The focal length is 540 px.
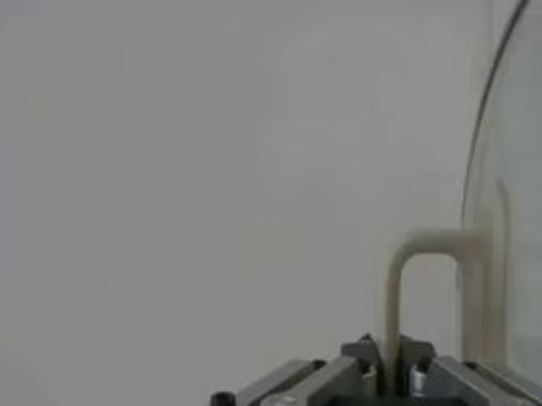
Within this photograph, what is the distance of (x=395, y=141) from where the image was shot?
0.57 meters

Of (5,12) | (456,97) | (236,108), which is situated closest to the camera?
(456,97)

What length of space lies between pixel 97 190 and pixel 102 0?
209 millimetres

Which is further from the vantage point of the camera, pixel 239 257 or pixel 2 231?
pixel 2 231

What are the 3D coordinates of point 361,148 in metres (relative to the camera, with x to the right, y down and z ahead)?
(0.099, -0.059, 0.580)

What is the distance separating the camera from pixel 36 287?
2.182 feet

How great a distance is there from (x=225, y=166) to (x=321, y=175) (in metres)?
0.11

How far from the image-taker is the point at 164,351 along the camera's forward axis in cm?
63.6

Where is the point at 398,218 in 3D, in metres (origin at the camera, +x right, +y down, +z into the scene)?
(0.139, 0.017, 0.574)

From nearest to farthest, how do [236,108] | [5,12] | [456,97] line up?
[456,97] < [236,108] < [5,12]

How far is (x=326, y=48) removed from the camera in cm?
58.4

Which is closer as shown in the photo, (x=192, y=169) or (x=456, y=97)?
(x=456, y=97)

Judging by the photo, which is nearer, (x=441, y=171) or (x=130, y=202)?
(x=441, y=171)

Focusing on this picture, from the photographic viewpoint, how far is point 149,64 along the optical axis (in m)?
0.63

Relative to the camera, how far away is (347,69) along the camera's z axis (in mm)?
580

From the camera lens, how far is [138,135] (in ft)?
2.08

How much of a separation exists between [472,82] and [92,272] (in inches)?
18.61

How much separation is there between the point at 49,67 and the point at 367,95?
35.9cm

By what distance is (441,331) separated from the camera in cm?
56.0

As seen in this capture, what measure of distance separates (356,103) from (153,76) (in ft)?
0.74

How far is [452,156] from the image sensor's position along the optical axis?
0.56 meters

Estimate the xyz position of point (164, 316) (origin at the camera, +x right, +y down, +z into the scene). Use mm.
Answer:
(-117, 129, 634)

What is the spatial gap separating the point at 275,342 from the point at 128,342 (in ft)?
0.56
